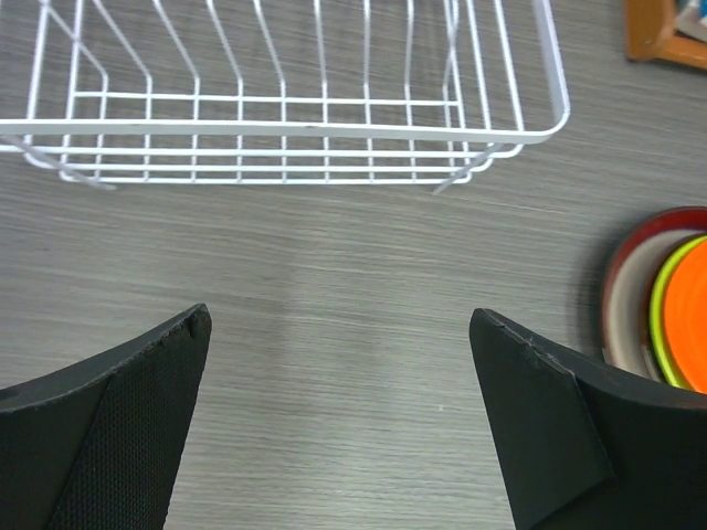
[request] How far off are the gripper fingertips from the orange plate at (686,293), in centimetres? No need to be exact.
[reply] It measures 27 centimetres.
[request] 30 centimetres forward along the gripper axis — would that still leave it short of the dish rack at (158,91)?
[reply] No
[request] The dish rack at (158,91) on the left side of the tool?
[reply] Yes
